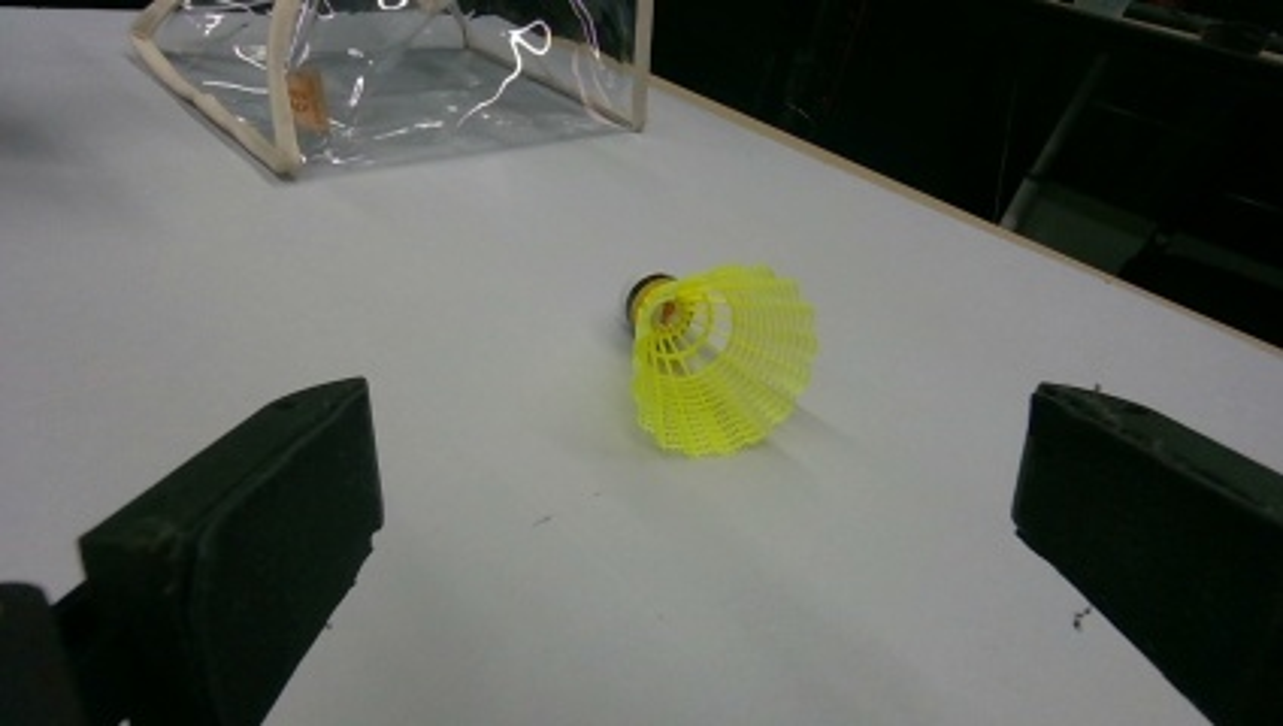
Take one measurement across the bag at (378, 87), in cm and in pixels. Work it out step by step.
Actual span ~ 28.3 cm
Edges: (170, 87), (646, 87)
Span in the image = 646 - 170 = 476 px
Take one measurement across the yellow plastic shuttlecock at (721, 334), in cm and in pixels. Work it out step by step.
Actual span ~ 6.2 cm
Edges: (717, 267), (730, 451)
Span in the image = sqrt((730 - 717)**2 + (451 - 267)**2) = 184 px
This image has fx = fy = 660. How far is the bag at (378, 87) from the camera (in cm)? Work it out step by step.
Depth = focal length * actual span / span in the image = 660 * 28.3 / 476 = 39.2 cm
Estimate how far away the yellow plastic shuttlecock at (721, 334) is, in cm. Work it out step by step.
Depth = focal length * actual span / span in the image = 660 * 6.2 / 184 = 22.2 cm
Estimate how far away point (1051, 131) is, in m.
1.42
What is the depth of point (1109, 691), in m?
0.18
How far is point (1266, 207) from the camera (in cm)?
86.4
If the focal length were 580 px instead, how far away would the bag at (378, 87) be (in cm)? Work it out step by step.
Depth = focal length * actual span / span in the image = 580 * 28.3 / 476 = 34.5 cm
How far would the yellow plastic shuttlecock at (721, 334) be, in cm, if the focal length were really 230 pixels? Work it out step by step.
Depth = focal length * actual span / span in the image = 230 * 6.2 / 184 = 7.8 cm
